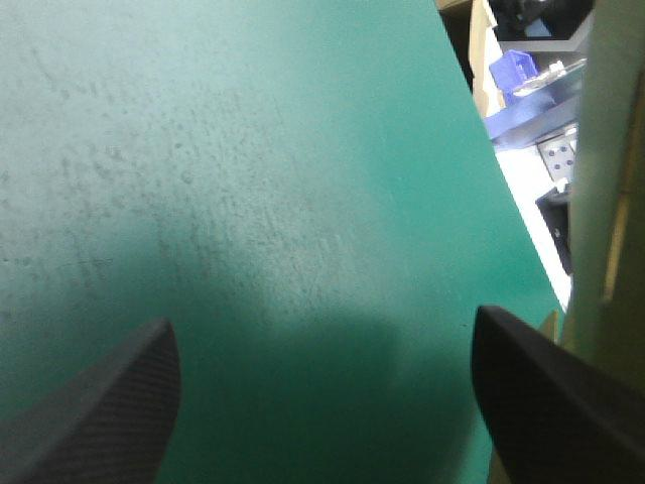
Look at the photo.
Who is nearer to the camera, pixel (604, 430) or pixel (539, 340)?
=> Pixel (604, 430)
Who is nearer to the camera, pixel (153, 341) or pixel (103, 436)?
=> Pixel (103, 436)
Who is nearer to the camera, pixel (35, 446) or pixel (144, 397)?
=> Pixel (35, 446)
